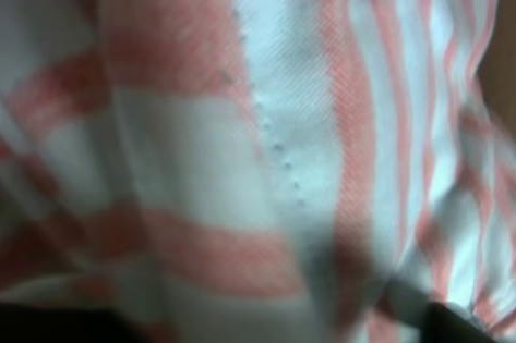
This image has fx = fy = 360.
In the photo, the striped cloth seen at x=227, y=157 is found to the left of the gripper.
